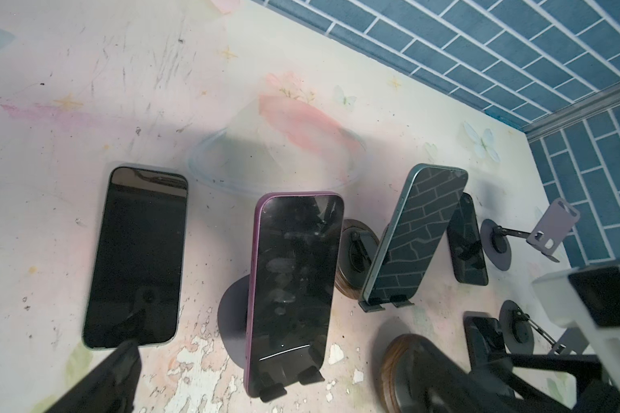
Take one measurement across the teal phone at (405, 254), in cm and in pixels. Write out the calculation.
Actual size ~ 14.7 cm
Opposite edges: (385, 303), (443, 166)
Apparent size = sqrt((443 - 385)**2 + (303 - 166)**2) = 149 px
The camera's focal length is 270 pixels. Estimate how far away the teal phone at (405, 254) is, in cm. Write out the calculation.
Depth = focal length * actual size / apparent size = 270 * 14.7 / 149 = 26.6 cm
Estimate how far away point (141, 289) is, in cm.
24.0
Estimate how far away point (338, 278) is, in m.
0.32
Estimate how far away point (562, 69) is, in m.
0.55
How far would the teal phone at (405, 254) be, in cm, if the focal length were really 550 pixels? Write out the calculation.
Depth = focal length * actual size / apparent size = 550 * 14.7 / 149 = 54.3 cm
